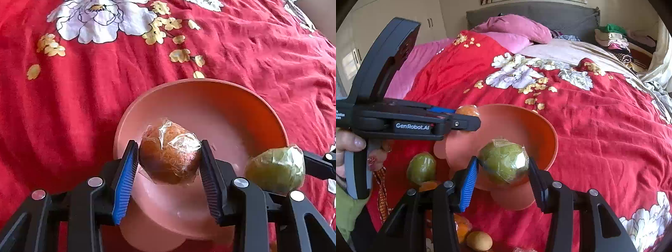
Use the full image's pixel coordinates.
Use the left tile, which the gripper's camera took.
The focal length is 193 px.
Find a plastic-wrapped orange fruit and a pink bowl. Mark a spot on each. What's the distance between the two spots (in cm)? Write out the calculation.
Plastic-wrapped orange fruit: at (169, 157), depth ≈ 10.0 cm
Pink bowl: at (229, 101), depth ≈ 18.2 cm
Difference across the image ≈ 6.7 cm
Depth difference = 18.2 − 10.0 = 8.2 cm
Distance = √(difference across the image² + depth difference²) = √(6.7² + 8.2²) = 10.6 cm
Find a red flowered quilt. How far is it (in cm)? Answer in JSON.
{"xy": [42, 88], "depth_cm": 14.8}
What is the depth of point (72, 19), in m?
0.207
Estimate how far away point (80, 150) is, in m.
0.131
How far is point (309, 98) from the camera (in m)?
0.228
